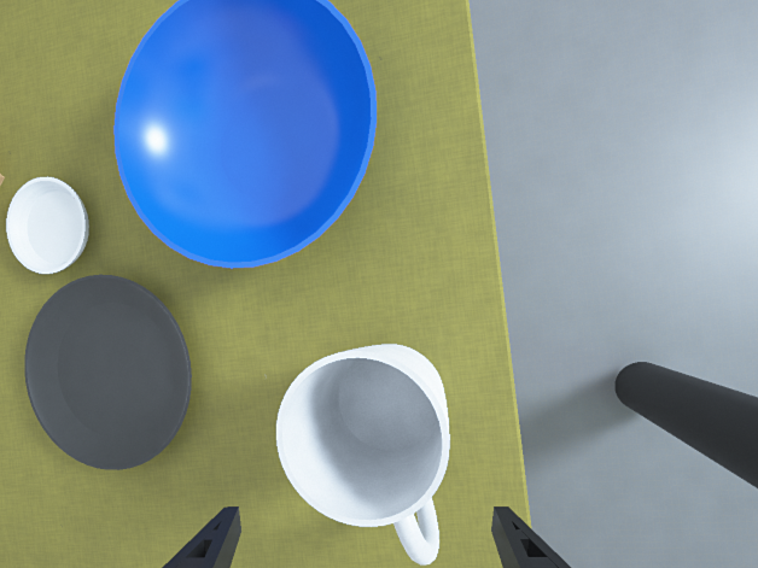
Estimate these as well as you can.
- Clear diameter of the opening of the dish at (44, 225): 61 millimetres
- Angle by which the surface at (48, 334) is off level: 25 deg
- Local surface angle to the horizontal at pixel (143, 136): 58 deg
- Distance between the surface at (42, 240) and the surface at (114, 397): 123 millimetres
